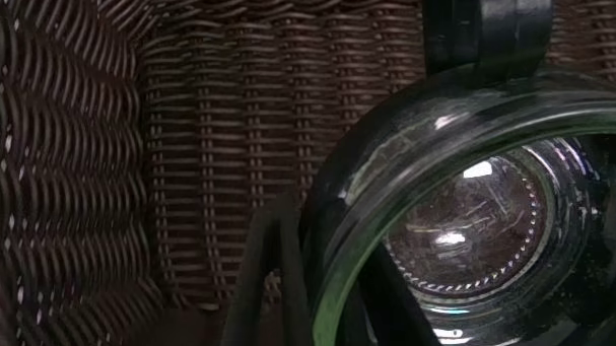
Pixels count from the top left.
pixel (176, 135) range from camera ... 28.6 centimeters
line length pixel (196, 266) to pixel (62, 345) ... 8.3 centimeters
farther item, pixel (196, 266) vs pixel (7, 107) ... Pixel (196, 266)
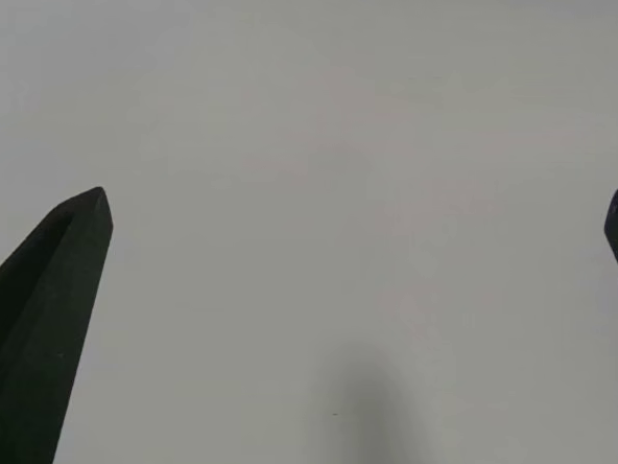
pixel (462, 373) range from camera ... 20.1 centimeters
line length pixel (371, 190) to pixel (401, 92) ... 6.7 centimeters
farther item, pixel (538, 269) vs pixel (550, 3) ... Pixel (550, 3)
